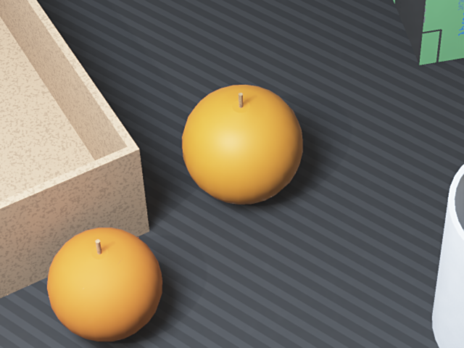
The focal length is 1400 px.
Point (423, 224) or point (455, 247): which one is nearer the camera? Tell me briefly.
Looking at point (423, 224) and point (455, 247), the camera sits closer to point (455, 247).
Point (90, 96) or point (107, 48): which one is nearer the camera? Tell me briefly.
Looking at point (90, 96) and point (107, 48), the camera sits closer to point (90, 96).
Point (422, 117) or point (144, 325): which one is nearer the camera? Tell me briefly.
Looking at point (422, 117) and point (144, 325), the camera sits closer to point (144, 325).
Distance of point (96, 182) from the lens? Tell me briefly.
From the lens, point (96, 182) is about 788 millimeters away.
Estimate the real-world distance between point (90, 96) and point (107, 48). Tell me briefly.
Measured point to point, point (90, 96) and point (107, 48) are 133 millimeters apart.
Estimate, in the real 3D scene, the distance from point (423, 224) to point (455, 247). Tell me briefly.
Point (423, 224) and point (455, 247) sit about 130 millimeters from each other.
